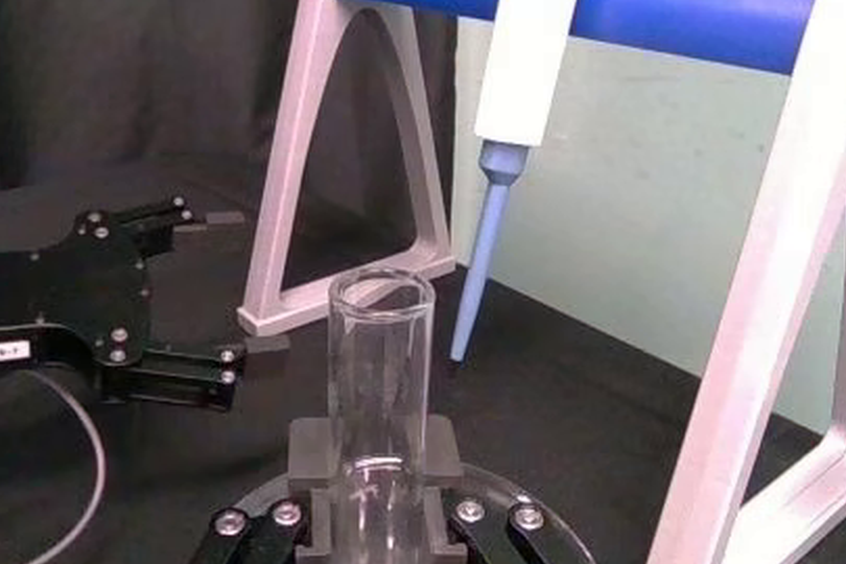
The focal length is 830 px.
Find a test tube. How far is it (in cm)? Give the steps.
Pixel: (366, 542)
Opposite edges: (333, 438), (423, 440)
Size in pixels = sqrt((423 - 333)**2 + (440 - 438)**2) = 90 px
Actual size ~ 1.5 cm
Depth = focal length * actual size / size in pixels = 830 * 1.5 / 90 = 13.8 cm
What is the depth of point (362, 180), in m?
0.960
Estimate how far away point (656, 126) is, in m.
0.775
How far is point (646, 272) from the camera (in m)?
0.827
